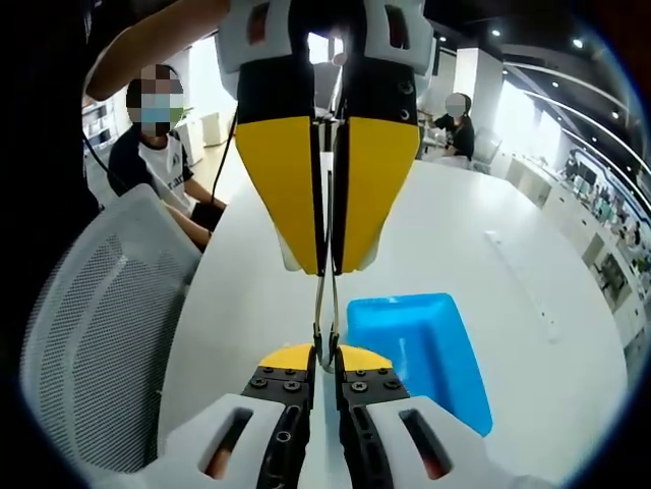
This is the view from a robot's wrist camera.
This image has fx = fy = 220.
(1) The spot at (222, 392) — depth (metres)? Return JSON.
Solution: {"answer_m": 0.165}
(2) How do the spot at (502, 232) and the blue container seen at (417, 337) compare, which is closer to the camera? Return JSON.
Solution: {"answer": "blue container seen at (417, 337)"}
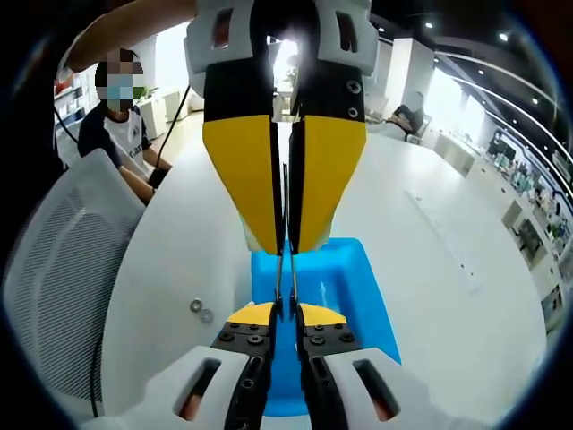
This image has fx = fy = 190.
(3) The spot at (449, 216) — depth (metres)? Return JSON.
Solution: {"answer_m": 0.357}
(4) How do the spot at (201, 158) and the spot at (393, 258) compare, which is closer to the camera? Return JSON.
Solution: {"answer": "spot at (393, 258)"}
